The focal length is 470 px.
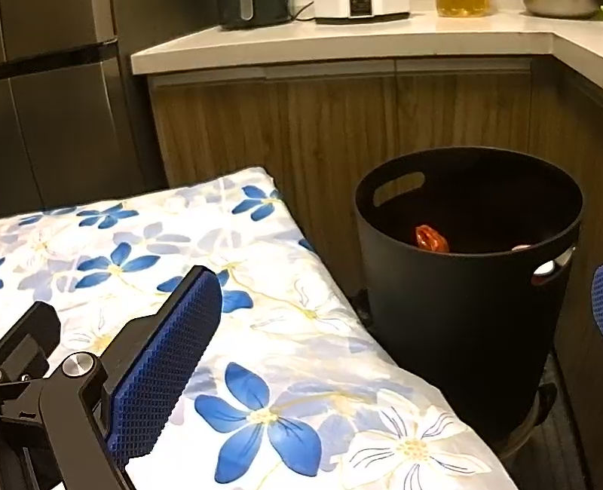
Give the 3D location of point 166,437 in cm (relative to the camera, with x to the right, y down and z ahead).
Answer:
(-10.5, 14.6, 31.3)

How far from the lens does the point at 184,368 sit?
10.9 centimetres

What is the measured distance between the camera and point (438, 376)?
0.423m

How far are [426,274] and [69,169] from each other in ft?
3.439

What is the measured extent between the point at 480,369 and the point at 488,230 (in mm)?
198

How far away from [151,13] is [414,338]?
1066 millimetres

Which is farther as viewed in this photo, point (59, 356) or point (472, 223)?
point (472, 223)

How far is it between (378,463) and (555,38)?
2.734 ft

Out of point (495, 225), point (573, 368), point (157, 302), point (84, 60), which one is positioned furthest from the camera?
point (84, 60)

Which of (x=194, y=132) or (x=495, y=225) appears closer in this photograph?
(x=495, y=225)

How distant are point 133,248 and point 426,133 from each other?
0.688 metres

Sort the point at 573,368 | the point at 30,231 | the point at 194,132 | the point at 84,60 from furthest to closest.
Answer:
the point at 194,132, the point at 84,60, the point at 573,368, the point at 30,231

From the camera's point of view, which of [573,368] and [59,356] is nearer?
[59,356]

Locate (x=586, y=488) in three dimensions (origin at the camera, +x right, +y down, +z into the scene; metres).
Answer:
(0.514, 0.532, 0.702)

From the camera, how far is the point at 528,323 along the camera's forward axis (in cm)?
37.7

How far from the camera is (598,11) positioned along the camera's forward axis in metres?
0.969

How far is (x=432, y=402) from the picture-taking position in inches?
12.71

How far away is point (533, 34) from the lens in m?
0.763

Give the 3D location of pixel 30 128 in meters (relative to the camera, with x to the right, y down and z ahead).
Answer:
(-0.753, -0.257, 1.063)

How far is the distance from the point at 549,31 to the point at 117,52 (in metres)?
0.975

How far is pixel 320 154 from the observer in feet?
3.428

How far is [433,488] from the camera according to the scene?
0.849 feet

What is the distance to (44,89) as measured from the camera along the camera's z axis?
0.985 meters
